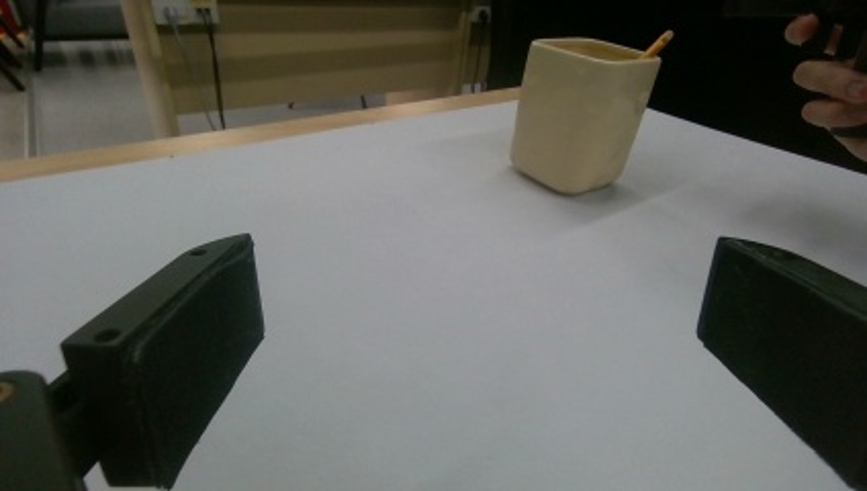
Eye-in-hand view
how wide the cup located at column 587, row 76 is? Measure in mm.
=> 99 mm.
